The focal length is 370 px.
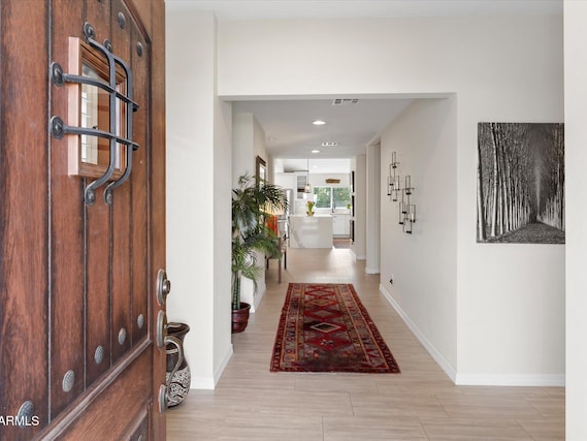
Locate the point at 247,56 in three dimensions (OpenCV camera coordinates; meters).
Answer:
(-0.34, -1.21, 2.72)

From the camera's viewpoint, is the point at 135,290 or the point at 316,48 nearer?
the point at 135,290

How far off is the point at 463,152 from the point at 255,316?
279 cm

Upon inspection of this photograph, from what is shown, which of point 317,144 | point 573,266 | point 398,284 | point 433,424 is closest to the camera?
point 573,266

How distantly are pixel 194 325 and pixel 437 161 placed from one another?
2.30 m

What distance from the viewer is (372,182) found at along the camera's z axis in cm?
688

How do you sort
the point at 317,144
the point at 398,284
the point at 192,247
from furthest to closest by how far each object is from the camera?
the point at 317,144, the point at 398,284, the point at 192,247

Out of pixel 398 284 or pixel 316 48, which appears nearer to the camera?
pixel 316 48

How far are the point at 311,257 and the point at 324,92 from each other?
6389 mm

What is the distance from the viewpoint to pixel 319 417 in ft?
7.37

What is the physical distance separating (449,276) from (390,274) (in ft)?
6.40

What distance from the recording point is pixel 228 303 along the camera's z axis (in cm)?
314

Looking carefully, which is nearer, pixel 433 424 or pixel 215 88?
pixel 433 424

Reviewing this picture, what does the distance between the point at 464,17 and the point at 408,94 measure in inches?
26.2

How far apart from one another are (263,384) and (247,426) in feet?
1.57

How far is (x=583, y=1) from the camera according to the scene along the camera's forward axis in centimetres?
102

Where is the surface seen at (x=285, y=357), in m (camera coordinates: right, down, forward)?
(-0.07, 1.15, 3.09)

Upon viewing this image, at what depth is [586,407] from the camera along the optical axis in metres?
1.02

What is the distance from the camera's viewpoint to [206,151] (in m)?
2.61

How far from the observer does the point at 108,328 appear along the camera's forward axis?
760 mm

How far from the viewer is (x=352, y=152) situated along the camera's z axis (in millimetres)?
7557

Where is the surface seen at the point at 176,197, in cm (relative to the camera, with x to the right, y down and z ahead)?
(-83, -16, 263)

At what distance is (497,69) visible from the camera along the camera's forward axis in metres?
2.64
